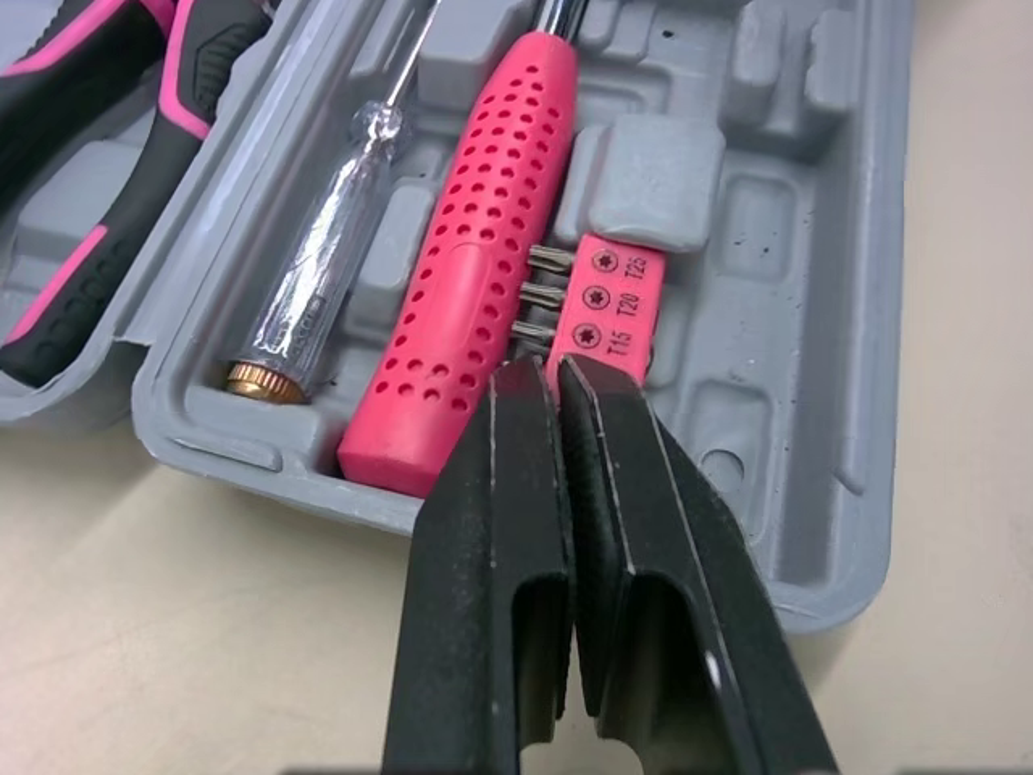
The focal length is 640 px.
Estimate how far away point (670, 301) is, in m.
0.115
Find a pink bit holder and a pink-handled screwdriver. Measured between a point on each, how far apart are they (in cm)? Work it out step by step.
Pink bit holder: at (609, 309), depth ~ 10.7 cm
Pink-handled screwdriver: at (476, 309), depth ~ 10.7 cm
Difference in the image plane ~ 2.2 cm
Depth difference = 10.7 - 10.7 = 0.0 cm
Straight-line distance = sqrt(difference in the image plane**2 + depth difference**2) = sqrt(2.2**2 + 0.0**2) = 2.2 cm
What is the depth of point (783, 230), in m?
0.122
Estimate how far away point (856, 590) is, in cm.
8.5
